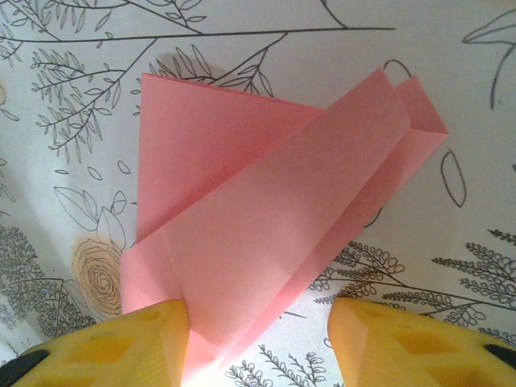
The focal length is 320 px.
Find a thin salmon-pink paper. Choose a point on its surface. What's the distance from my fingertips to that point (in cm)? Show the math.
Where the fingertips would meet: pixel (264, 313), depth: about 9.3 cm
Thin salmon-pink paper: pixel (256, 187), depth: about 8.5 cm
Forward = object depth - fingertip depth = 8.5 - 9.3 = -0.8 cm
Right of the fingertips: about -0.2 cm
Down from the fingertips: about -3.7 cm
Straight-line distance = sqrt(forward^2 + right^2 + down^2) = sqrt((-0.8)^2 + (-0.2)^2 + (-3.7)^2) = 3.8 cm
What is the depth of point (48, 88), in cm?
11.5
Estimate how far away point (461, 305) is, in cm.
7.6
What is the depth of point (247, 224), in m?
0.089
